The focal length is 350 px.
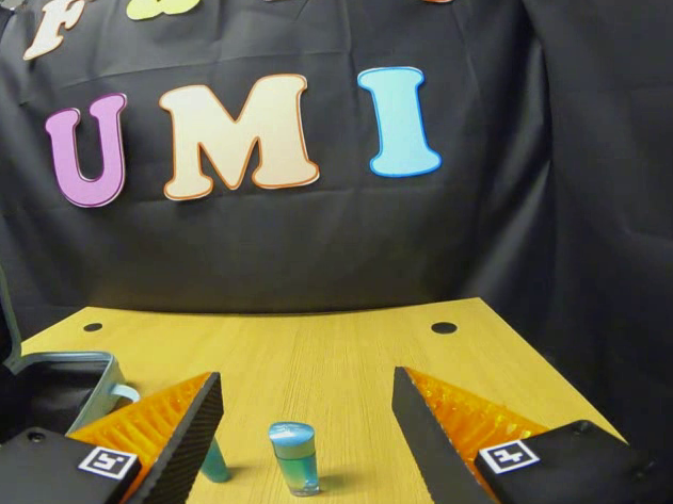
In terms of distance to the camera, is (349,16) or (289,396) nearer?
(289,396)

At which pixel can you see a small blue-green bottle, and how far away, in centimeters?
[294,457], 25.4 centimeters

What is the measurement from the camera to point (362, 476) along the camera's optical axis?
33.8 cm

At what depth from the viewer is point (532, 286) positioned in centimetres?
83.2

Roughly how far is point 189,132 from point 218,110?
96 mm

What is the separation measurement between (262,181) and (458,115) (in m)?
0.515

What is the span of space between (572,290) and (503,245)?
0.840 ft

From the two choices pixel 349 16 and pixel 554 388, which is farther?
pixel 349 16

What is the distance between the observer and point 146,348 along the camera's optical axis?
646 millimetres

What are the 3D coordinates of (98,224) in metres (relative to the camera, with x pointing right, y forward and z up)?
(-0.634, 0.756, 0.074)

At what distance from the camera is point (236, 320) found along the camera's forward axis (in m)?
0.797

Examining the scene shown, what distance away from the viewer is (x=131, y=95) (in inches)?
27.76

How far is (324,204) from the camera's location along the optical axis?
77.5 cm

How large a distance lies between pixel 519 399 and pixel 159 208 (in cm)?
88.5

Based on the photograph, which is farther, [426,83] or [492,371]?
[426,83]

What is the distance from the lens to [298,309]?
2.717 ft

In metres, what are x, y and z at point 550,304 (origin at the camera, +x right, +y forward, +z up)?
(0.619, 0.840, -0.180)

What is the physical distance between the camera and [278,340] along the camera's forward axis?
27.55 inches
